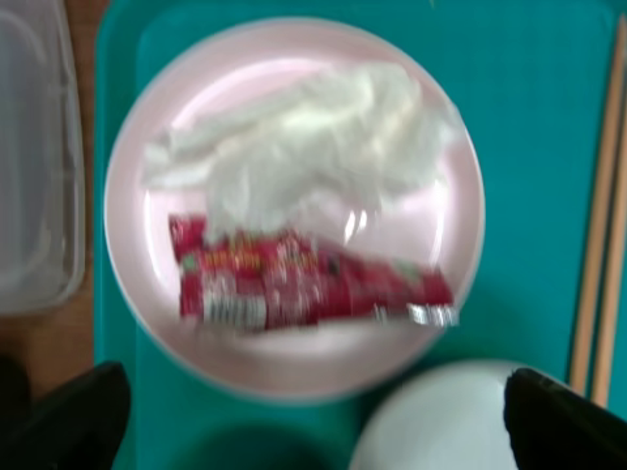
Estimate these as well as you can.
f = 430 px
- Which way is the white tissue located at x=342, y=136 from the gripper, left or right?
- Right.
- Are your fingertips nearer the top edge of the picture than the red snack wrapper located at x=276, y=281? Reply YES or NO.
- NO.
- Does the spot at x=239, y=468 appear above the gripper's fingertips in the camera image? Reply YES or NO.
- NO.
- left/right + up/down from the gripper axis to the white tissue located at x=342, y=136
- Right by 1.3 centimetres and up by 2.1 centimetres.
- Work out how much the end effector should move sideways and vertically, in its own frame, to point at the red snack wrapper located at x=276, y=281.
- Left by 2.1 centimetres and down by 4.1 centimetres.
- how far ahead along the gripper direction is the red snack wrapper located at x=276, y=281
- 10.9 centimetres.
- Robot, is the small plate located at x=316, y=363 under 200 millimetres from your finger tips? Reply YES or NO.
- YES.
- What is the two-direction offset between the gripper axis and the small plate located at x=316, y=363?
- Left by 0.1 centimetres and down by 8.3 centimetres.
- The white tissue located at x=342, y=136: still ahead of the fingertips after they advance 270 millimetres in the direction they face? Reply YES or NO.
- NO.
